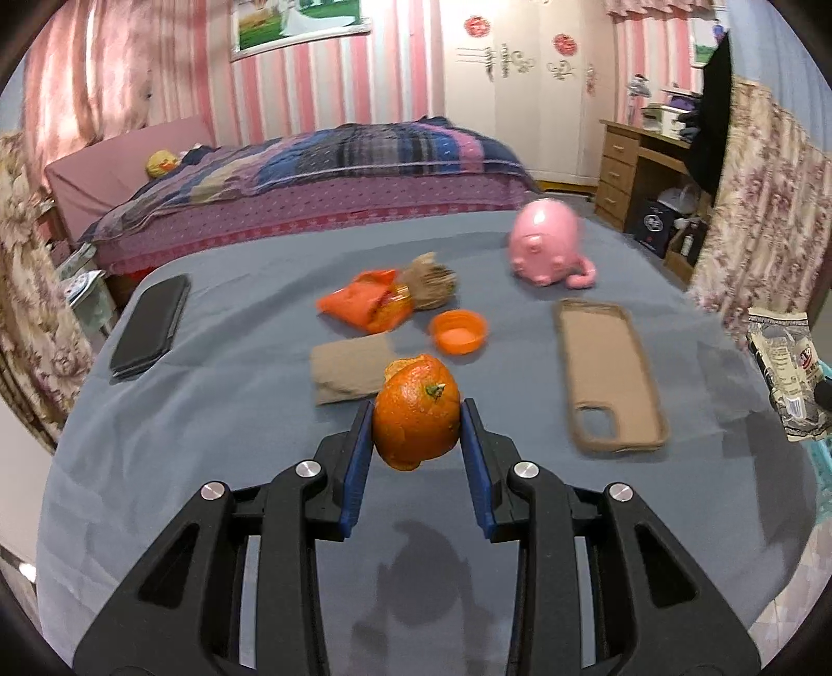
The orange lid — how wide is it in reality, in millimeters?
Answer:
44
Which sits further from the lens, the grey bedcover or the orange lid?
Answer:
orange lid
